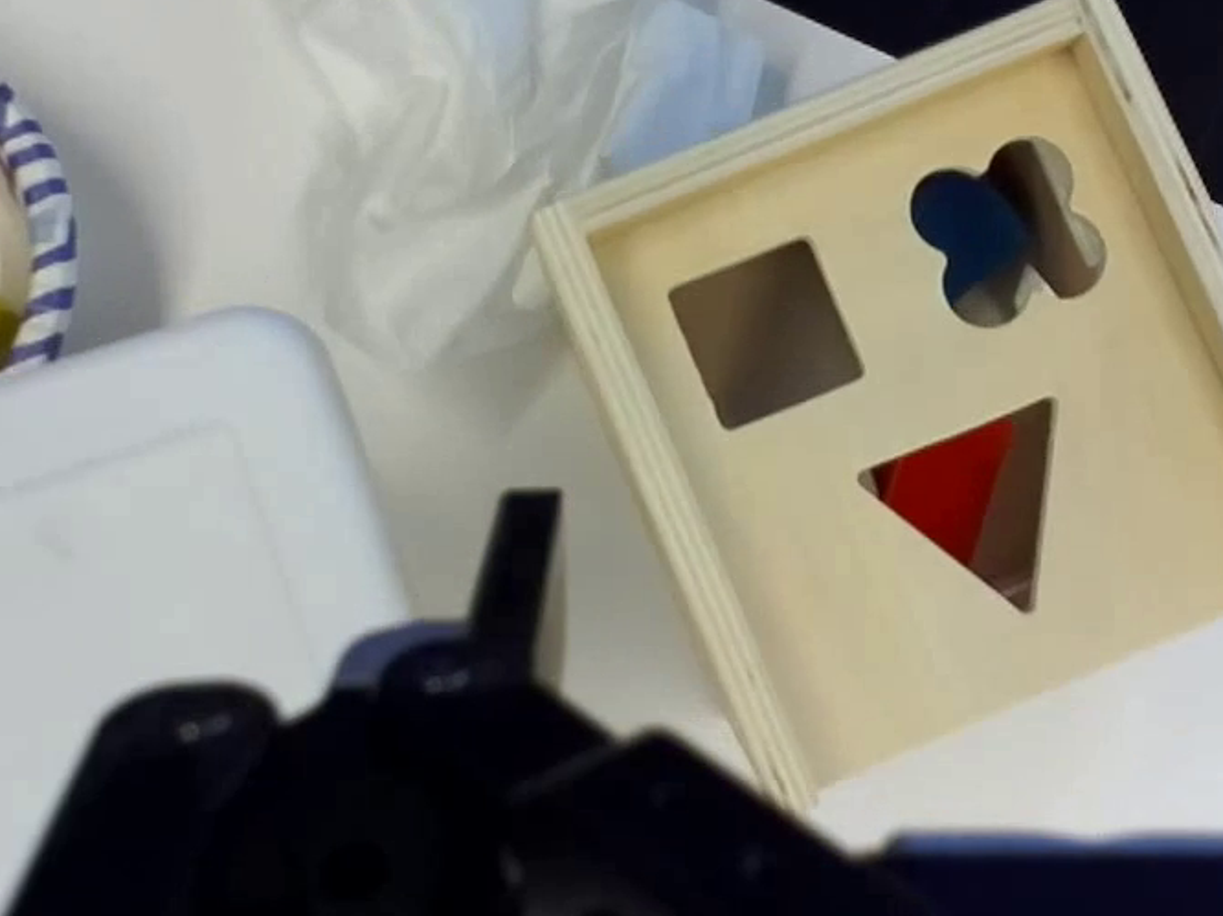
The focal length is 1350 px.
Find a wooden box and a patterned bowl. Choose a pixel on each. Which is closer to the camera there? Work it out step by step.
Wooden box: pixel (1135, 421), depth ≈ 30.3 cm
Patterned bowl: pixel (39, 204), depth ≈ 39.5 cm
Compare the depths: 30.3 < 39.5
Closer to the camera: wooden box
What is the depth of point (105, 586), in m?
0.301
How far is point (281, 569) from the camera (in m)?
0.303
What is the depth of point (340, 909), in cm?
11.4
